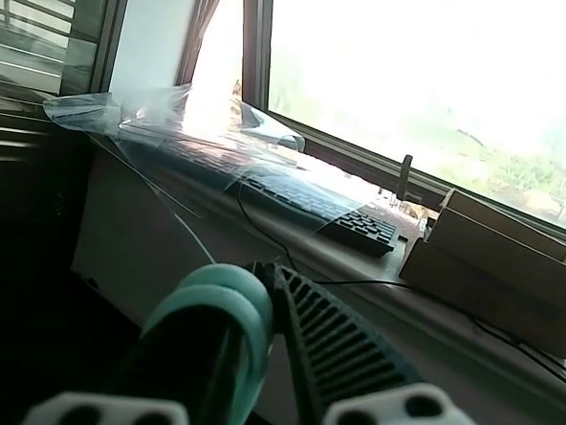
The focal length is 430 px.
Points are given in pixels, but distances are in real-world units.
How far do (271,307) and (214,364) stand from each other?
0.117 feet

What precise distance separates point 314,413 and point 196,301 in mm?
49

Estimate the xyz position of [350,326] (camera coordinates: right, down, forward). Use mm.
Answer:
(17, 28, 106)

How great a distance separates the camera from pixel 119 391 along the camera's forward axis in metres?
0.082

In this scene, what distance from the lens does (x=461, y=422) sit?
0.238 feet

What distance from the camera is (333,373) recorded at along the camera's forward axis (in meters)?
0.091

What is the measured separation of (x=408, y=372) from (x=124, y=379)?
5.7 cm

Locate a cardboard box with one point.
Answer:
(504,265)

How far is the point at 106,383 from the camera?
85 mm

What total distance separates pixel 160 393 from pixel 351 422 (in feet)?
0.119

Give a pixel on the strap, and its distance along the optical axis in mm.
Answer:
[221, 306], 114 mm

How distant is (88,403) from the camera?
0.076 meters

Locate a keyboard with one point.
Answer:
(298, 201)

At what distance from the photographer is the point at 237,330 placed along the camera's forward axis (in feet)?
0.362

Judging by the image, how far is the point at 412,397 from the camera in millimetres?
79

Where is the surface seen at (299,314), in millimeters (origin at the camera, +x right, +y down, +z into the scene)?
(4, 27, 113)

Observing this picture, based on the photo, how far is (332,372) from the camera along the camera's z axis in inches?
3.58
